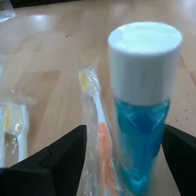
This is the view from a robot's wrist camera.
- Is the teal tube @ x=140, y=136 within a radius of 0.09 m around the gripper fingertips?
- Yes
